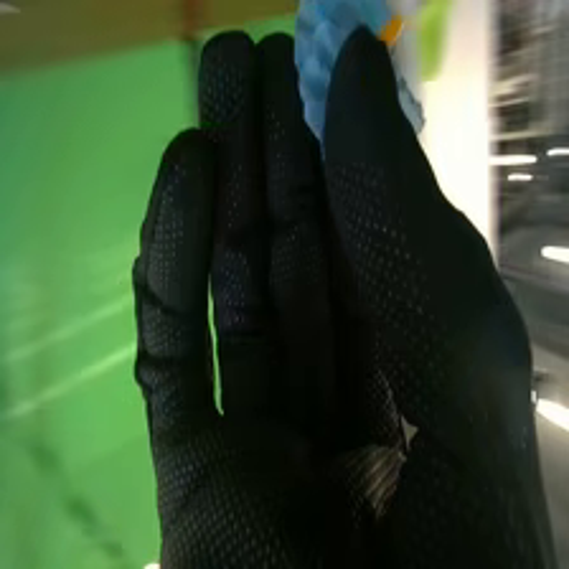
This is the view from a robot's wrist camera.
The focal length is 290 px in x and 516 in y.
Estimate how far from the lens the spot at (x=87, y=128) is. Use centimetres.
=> 34.4
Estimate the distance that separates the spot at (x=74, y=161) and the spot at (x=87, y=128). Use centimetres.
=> 2.8
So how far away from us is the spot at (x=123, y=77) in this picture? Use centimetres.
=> 35.1
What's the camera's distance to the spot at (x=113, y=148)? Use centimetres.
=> 36.1
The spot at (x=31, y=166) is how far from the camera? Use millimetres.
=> 328
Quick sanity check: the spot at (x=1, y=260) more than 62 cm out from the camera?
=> No.
